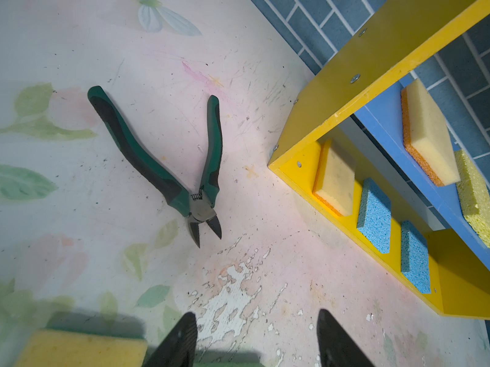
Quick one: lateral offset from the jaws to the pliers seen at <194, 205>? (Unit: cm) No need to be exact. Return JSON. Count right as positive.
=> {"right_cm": -6}
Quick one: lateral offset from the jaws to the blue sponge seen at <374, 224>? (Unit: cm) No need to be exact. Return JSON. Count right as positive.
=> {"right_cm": 22}
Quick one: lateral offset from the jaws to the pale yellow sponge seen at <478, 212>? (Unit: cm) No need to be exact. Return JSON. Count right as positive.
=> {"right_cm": 28}
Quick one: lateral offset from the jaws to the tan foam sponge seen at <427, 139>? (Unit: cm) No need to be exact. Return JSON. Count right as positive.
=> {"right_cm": 17}
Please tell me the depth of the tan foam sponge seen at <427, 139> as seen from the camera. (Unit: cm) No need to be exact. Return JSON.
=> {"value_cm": 21}
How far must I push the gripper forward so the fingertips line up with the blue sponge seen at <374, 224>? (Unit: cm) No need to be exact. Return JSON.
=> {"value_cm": 25}
